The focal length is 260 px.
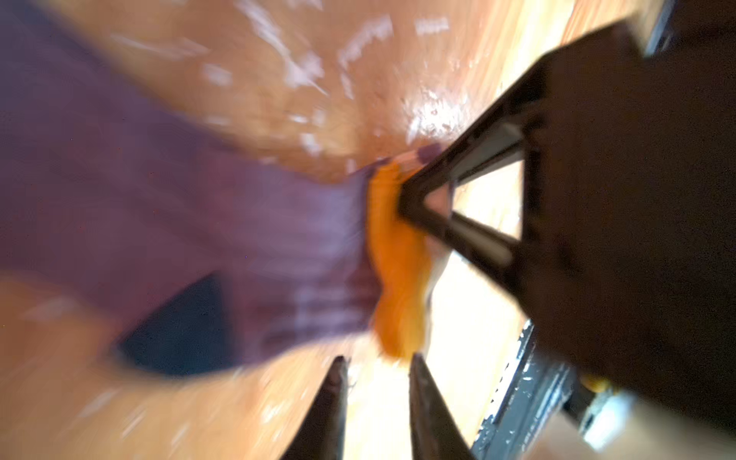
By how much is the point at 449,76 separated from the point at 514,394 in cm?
22.9

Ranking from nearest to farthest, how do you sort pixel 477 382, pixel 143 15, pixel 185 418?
pixel 143 15 < pixel 185 418 < pixel 477 382

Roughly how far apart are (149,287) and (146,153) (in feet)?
0.179

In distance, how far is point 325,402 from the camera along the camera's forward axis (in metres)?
0.071

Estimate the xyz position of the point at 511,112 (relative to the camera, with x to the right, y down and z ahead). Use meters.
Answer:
(0.039, -0.029, 0.074)

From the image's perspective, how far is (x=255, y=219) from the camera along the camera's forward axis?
0.397 ft

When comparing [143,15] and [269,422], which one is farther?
[269,422]

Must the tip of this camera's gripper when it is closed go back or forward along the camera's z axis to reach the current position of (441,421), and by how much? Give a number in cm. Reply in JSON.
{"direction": "back", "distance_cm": 2.8}

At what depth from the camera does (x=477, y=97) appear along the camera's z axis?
145mm

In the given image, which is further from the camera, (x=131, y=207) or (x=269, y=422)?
(x=269, y=422)

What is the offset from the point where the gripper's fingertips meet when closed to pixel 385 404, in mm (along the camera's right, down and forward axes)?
(8, 61, 74)

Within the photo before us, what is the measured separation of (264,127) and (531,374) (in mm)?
257

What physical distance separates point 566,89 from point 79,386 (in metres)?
0.205

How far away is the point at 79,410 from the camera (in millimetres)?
115

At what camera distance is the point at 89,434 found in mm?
118

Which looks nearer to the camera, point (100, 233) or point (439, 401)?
point (439, 401)

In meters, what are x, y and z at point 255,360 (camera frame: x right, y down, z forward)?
(-0.062, 0.068, 0.134)

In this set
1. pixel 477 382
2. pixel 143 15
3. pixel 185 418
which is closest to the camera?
pixel 143 15

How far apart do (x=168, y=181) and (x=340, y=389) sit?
0.104m

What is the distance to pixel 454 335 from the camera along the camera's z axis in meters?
0.174

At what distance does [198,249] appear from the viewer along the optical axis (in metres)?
0.116

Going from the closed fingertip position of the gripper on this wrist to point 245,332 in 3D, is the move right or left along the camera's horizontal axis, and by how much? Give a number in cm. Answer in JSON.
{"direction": "left", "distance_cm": 6.4}

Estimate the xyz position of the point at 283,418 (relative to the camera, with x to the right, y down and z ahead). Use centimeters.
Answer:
(-5.1, 10.4, 14.6)

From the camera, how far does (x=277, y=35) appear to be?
111 mm

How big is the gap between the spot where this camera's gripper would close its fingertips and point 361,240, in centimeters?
6.2

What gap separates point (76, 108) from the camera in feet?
0.315

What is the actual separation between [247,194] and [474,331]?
16.4 cm
